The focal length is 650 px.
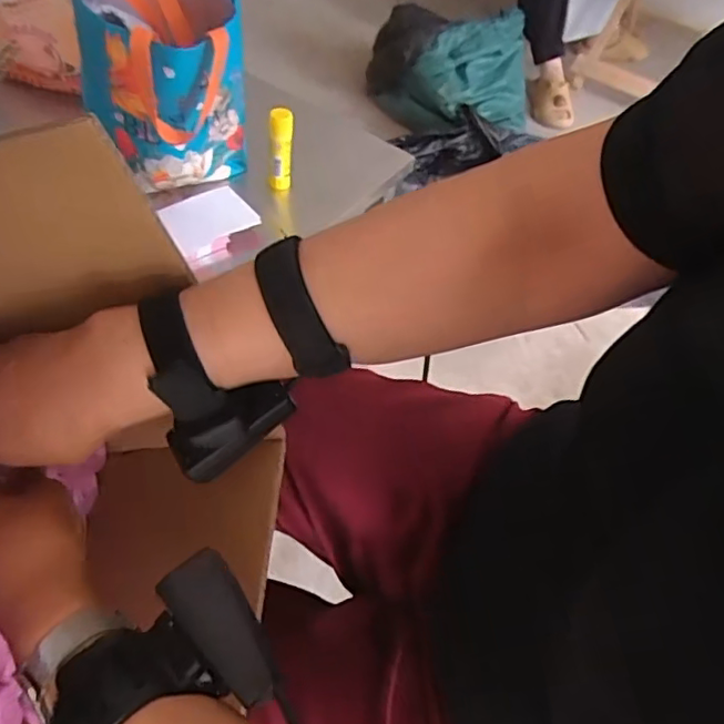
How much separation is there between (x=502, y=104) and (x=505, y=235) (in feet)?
5.914

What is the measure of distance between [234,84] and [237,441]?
63.2cm

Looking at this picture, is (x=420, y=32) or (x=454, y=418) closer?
(x=454, y=418)

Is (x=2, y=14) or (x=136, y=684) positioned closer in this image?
(x=136, y=684)

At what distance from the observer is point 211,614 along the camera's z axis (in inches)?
11.72

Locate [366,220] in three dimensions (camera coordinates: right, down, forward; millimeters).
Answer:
(2, -70, 314)

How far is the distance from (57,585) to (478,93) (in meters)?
1.887

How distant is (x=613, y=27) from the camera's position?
2.318 metres

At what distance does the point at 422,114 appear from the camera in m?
2.009

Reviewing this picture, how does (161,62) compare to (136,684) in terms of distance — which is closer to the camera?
(136,684)

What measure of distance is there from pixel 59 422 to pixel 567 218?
25.5 cm

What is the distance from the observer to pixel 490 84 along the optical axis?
6.171ft

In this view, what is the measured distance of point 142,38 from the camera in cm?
73.1

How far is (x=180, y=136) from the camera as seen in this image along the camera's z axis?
31.00 inches

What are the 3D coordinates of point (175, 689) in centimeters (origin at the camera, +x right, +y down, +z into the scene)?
(-7.8, 13.7, 27.3)

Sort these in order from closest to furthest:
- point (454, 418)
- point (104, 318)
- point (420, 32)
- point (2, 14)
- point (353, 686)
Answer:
point (104, 318), point (353, 686), point (454, 418), point (2, 14), point (420, 32)

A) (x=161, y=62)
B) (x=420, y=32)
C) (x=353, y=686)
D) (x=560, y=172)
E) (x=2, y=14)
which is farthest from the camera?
(x=420, y=32)

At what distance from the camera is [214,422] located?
32.6 cm

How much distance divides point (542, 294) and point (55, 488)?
11.06 inches

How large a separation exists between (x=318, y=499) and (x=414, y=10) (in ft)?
6.032

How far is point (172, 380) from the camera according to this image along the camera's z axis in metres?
0.294

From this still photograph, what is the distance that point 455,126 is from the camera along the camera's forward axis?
5.847 feet

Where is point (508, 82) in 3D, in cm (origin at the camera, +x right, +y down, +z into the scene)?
(42.8, -82.2, 189.4)
